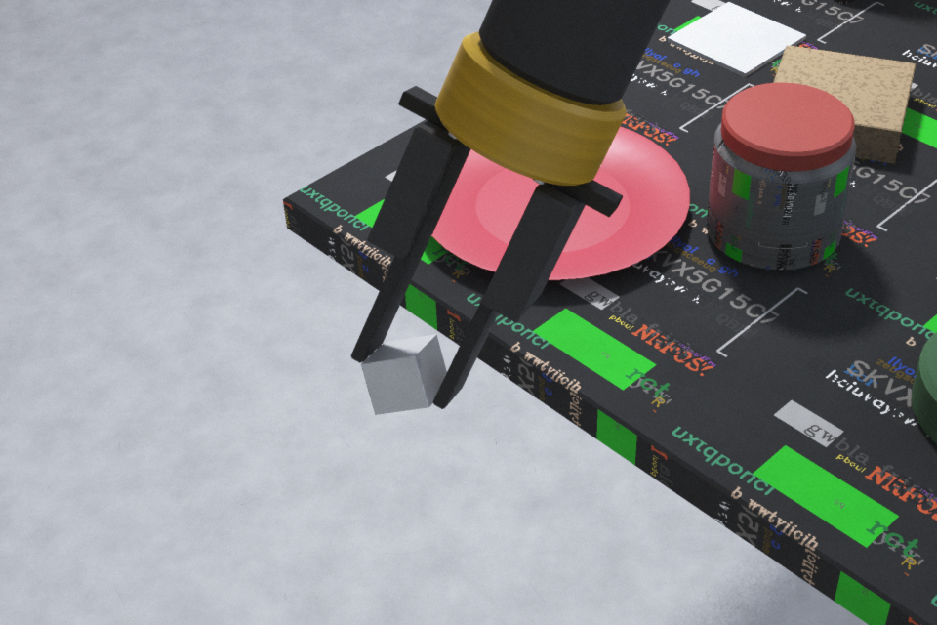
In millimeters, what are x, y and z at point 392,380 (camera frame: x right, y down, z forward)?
(-29, 26, 557)

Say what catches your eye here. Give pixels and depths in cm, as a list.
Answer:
- block [404, 374]: 55.5 cm
- tile [736, 39]: 115.1 cm

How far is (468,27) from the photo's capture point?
271.6 cm

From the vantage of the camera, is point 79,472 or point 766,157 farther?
point 79,472

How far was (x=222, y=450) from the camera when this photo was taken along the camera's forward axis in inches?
75.16

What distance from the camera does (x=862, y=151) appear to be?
1.026 metres

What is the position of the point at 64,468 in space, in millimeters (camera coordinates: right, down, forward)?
(-535, 206, 1895)

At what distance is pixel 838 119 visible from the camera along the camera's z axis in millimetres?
901

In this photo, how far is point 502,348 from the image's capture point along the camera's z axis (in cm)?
89.9

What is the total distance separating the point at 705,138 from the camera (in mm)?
1056

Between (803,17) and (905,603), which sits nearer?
(905,603)

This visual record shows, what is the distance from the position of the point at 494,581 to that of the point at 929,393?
39.05 inches

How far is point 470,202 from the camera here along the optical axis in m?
0.998

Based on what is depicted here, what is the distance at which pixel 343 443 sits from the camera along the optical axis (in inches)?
75.24

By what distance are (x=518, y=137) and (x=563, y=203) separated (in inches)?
1.31

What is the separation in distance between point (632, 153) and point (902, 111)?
0.195m

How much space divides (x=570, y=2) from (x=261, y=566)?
4.530ft

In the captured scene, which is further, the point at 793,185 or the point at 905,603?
the point at 793,185
